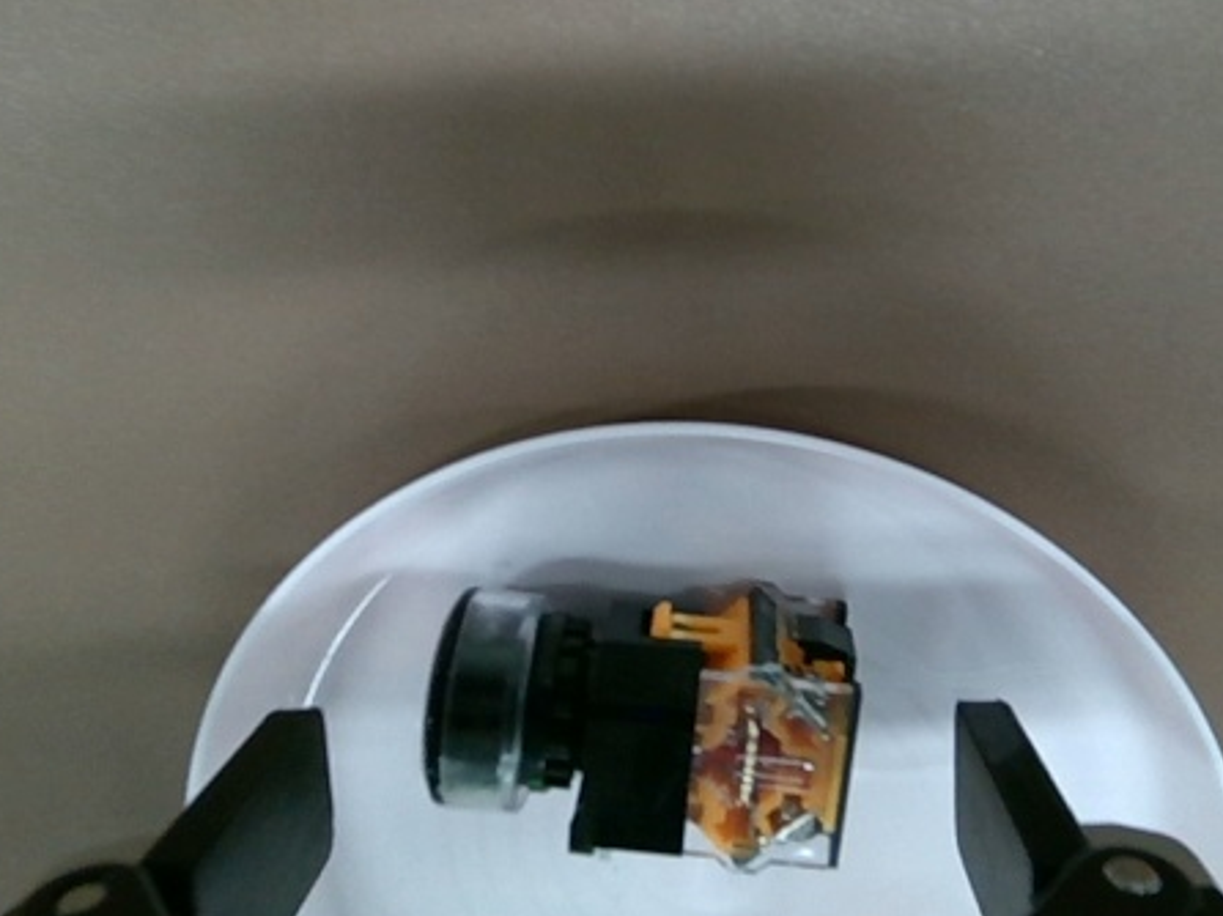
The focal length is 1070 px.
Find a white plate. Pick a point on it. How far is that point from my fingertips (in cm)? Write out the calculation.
Where the fingertips would meet: pixel (641, 722), depth ≈ 16.4 cm
White plate: pixel (969, 607), depth ≈ 18.2 cm
Forward = object depth - fingertip depth = 18.2 - 16.4 = 1.8 cm
Right of the fingertips ≈ 5.5 cm
Down from the fingertips ≈ -1.3 cm
Distance = sqrt(forward^2 + right^2 + down^2) = sqrt(1.8^2 + 5.5^2 + (-1.3)^2) = 5.9 cm
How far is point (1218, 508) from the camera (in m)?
0.181
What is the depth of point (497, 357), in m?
0.184
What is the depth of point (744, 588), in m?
0.185
